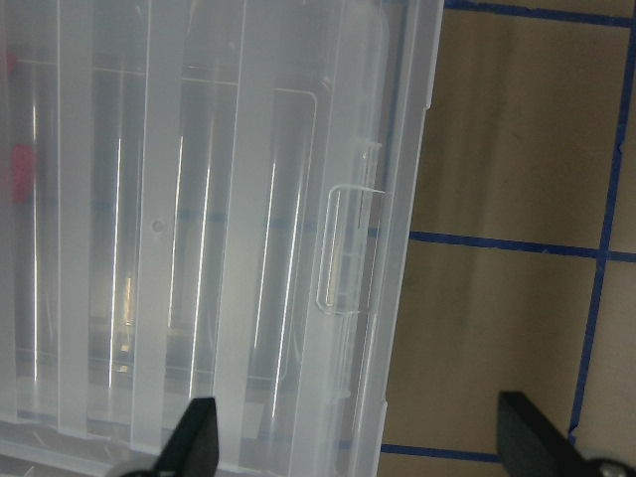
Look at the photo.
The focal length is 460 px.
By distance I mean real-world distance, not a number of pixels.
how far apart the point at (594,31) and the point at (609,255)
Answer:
That's roughly 231 mm.
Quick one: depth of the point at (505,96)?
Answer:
Roughly 469 mm.
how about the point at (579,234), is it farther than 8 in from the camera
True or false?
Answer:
true
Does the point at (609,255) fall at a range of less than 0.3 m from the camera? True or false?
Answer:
false
